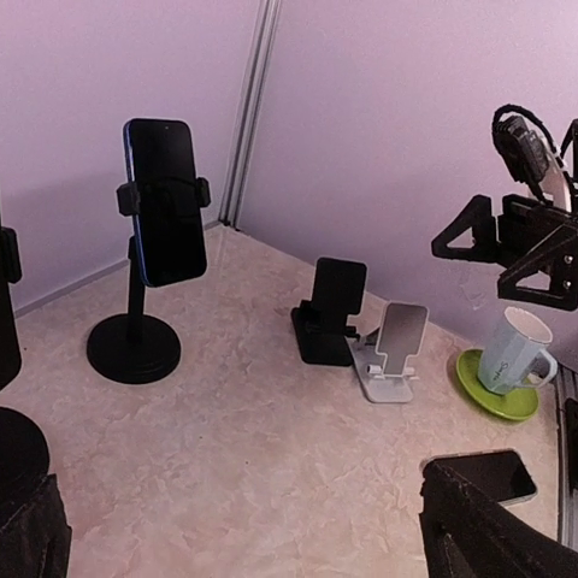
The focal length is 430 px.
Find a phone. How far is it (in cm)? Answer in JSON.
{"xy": [158, 145], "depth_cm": 35.0}
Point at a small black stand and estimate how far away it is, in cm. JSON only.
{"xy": [322, 328], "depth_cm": 53.6}
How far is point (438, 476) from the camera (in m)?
0.09
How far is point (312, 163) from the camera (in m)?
0.78
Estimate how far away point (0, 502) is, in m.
0.29
